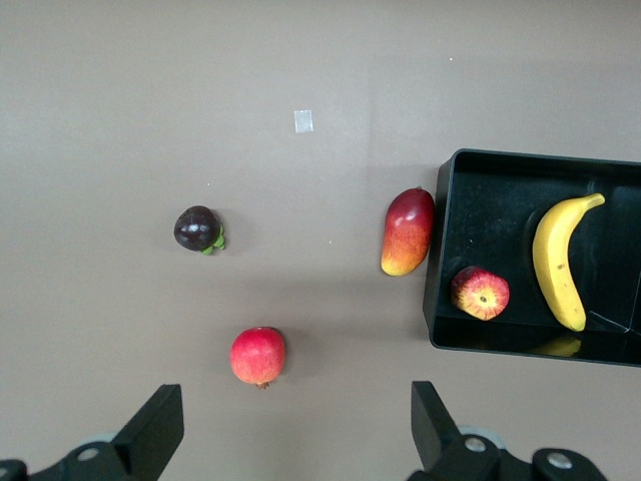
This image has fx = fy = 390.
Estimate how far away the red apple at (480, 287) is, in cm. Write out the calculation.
Real size ≈ 6.1 cm
Opposite edges: (468, 313), (489, 271)
Size in pixels = sqrt((489 - 468)^2 + (313 - 271)^2) = 47 px
Distance = focal length * real size / size in pixels = 390 * 6.1 / 47 = 50.6 cm
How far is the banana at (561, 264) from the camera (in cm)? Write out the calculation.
Real size ≈ 16.4 cm
Opposite edges: (553, 316), (572, 198)
Size in pixels = sqrt((572 - 553)^2 + (316 - 198)^2) = 120 px
Distance = focal length * real size / size in pixels = 390 * 16.4 / 120 = 53.3 cm
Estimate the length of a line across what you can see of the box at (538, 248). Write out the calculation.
Real size ≈ 24.1 cm
Opposite edges: (530, 355), (546, 156)
Size in pixels = sqrt((546 - 530)^2 + (355 - 156)^2) = 200 px
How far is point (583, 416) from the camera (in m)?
0.582
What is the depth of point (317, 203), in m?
0.554
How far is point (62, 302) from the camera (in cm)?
59.7
